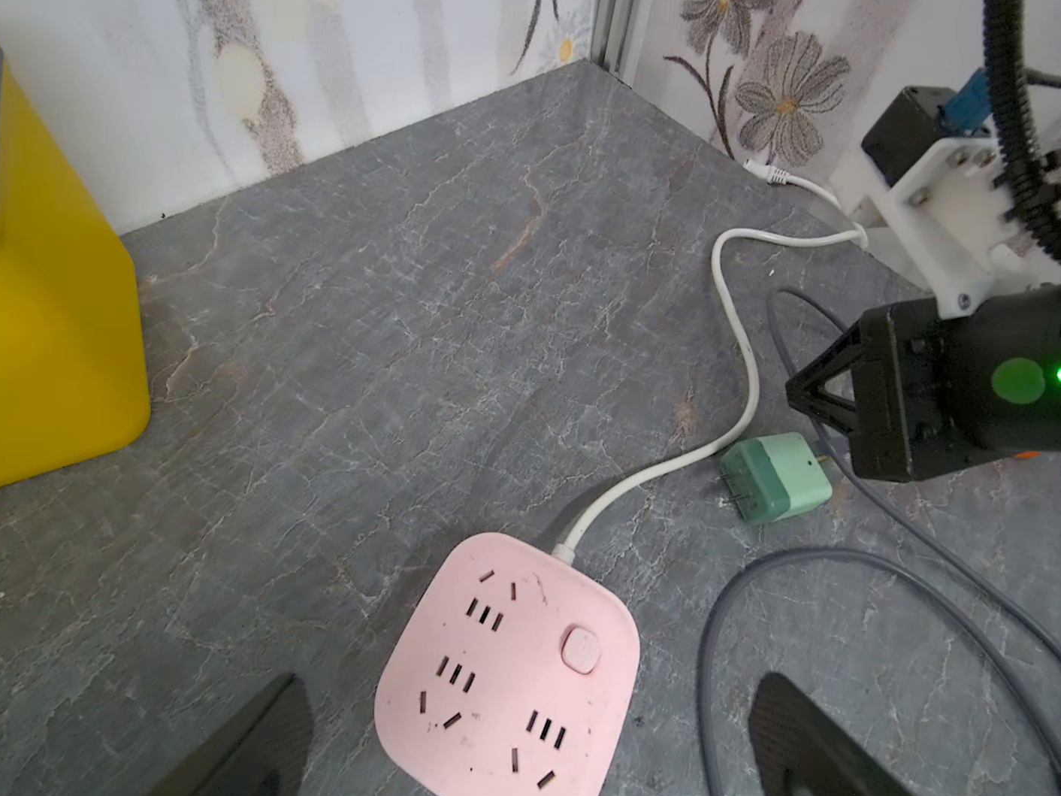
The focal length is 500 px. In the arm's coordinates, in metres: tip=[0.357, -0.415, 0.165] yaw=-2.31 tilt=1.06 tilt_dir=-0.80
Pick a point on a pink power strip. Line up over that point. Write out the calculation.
Pink power strip: pixel (505, 691)
Where the gripper would land: (488, 738)
Error right in the image: about 0.006 m
Error up in the image: about 0.017 m
Image right, in the arm's axes = (cos(yaw), sin(yaw)) = (cos(-2.31), sin(-2.31)) = (-0.674, -0.739)
Image up, in the arm's axes = (-sin(yaw), cos(yaw)) = (0.739, -0.674)
Move = error right * image right + error up * image up = 0.006 * (-0.674, -0.739) + 0.017 * (0.739, -0.674) = (0.009, -0.016) m
Goal = tip + move = (0.357, -0.415) + (0.009, -0.016) = (0.366, -0.431) m
Distance to move = sqrt(0.009^2 + (-0.016)^2) = 0.018 m
Lined up to begin with (within 0.02 m)? 0.018 < 0.02, so yes
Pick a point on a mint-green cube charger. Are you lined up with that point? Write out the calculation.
Mint-green cube charger: pixel (775, 478)
Where the gripper would land: (488, 738)
Error right in the image: about 0.148 m
Error up in the image: about 0.112 m
Image right, in the arm's axes = (cos(yaw), sin(yaw)) = (cos(-2.31), sin(-2.31)) = (-0.674, -0.739)
Image up, in the arm's axes = (-sin(yaw), cos(yaw)) = (0.739, -0.674)
Move = error right * image right + error up * image up = 0.148 * (-0.674, -0.739) + 0.112 * (0.739, -0.674) = (-0.017, -0.185) m
Goal = tip + move = (0.357, -0.415) + (-0.017, -0.185) = (0.340, -0.600) m
Distance to move = sqrt((-0.017)^2 + (-0.185)^2) = 0.186 m
Lined up (within 0.02 m)? 0.186 >= 0.02, so no
